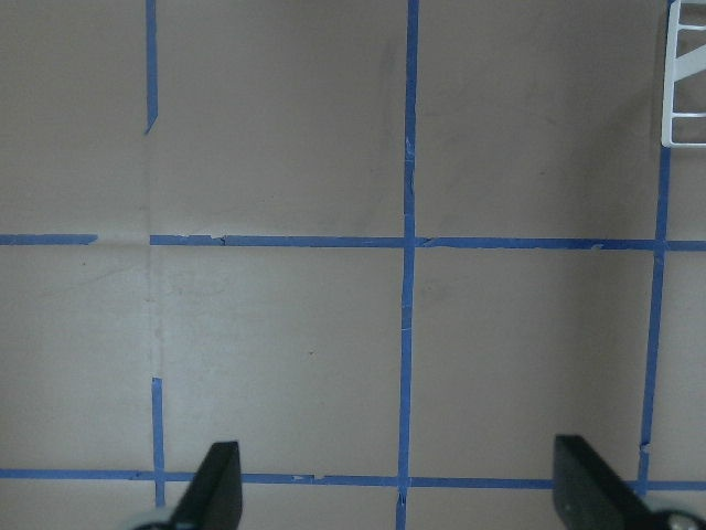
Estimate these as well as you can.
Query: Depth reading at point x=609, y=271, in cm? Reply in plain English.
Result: 49.1 cm.
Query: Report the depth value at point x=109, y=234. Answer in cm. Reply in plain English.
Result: It's roughly 49.6 cm from the lens.
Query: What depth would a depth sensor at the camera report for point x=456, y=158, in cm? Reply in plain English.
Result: About 48.3 cm.
